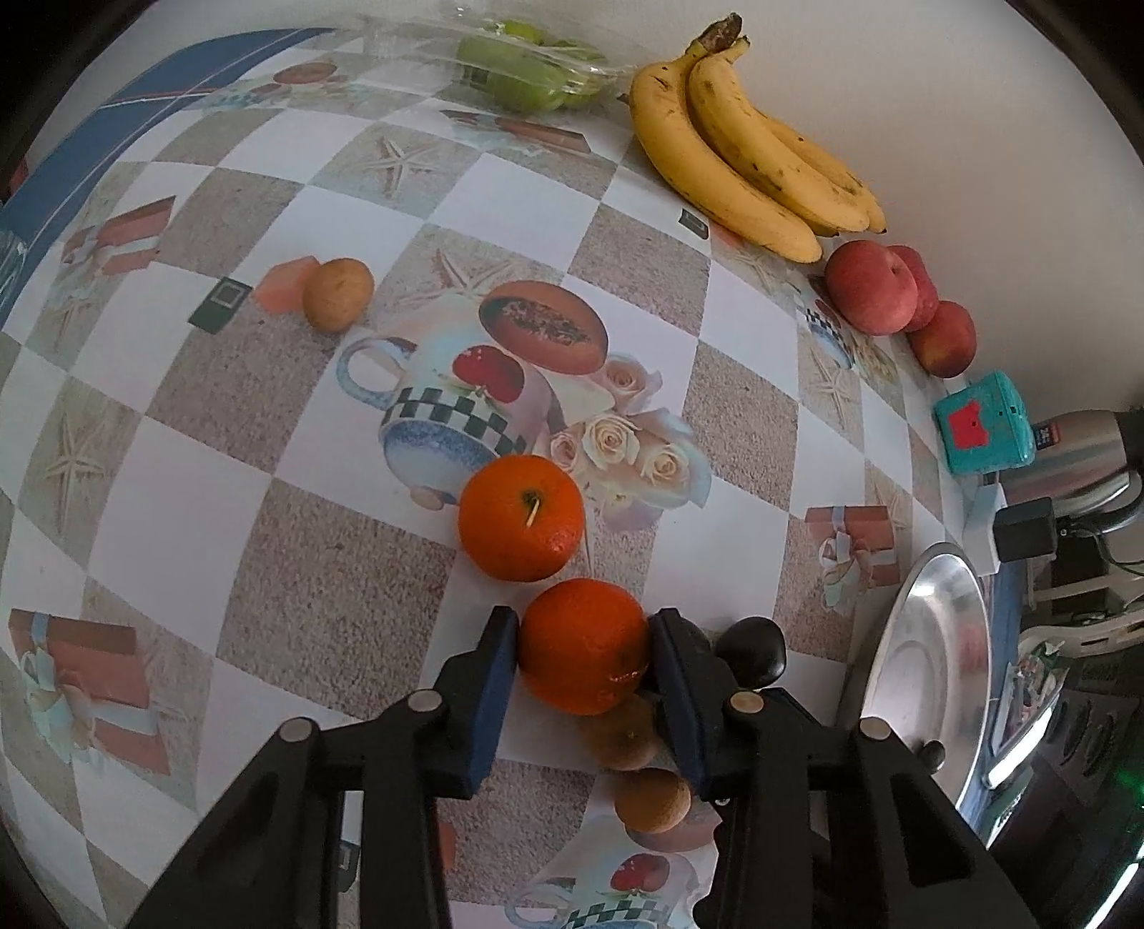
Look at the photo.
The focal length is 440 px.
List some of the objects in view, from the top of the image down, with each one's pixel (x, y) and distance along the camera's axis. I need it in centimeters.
yellow banana bunch: [652, 143], 19.6 cm
red peach: [872, 287], 22.5 cm
red peach: [928, 297], 25.7 cm
red peach: [645, 872], 12.8 cm

